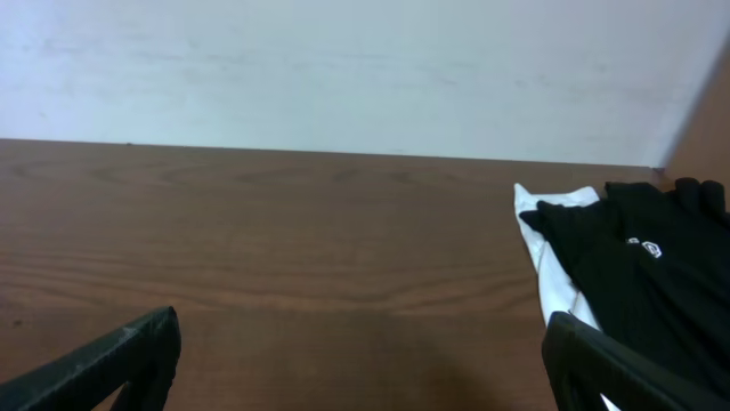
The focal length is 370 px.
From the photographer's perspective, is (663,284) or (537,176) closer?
(663,284)

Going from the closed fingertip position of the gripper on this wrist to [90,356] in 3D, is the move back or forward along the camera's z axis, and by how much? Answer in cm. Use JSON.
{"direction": "back", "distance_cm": 2.8}

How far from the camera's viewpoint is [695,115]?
586mm

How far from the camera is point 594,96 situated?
22.94 inches

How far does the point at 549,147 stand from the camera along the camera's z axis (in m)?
0.625

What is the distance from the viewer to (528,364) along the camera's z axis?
28.7 cm

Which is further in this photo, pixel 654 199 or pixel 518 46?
pixel 518 46

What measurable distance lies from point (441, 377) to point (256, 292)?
6.82 inches

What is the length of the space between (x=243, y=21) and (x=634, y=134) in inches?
25.49

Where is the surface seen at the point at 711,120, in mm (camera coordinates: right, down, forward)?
(531, -127, 558)

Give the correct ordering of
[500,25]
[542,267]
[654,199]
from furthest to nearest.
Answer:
[500,25]
[654,199]
[542,267]

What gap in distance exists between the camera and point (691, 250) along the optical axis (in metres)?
0.375

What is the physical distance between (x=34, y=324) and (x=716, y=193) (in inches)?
27.95

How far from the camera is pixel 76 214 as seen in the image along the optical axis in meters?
0.421

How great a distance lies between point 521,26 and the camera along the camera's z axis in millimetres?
529

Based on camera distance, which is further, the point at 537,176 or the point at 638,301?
the point at 537,176

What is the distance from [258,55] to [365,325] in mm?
423

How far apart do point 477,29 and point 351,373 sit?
19.22 inches

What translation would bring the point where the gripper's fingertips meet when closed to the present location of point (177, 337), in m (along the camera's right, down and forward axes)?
(-0.048, 0.000, 0.001)

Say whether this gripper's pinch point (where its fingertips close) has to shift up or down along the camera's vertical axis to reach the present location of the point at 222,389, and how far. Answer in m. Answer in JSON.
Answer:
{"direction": "down", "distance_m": 0.093}

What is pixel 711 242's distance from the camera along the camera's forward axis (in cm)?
39.1

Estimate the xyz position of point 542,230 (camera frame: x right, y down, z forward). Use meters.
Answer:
(0.215, 0.031, 0.438)

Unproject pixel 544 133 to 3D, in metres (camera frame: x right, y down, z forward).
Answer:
(0.304, -0.118, 0.611)

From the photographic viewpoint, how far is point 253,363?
10.73 inches

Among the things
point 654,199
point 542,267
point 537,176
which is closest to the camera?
point 542,267

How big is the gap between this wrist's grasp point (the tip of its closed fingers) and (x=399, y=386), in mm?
197

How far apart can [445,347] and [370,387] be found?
0.072 meters
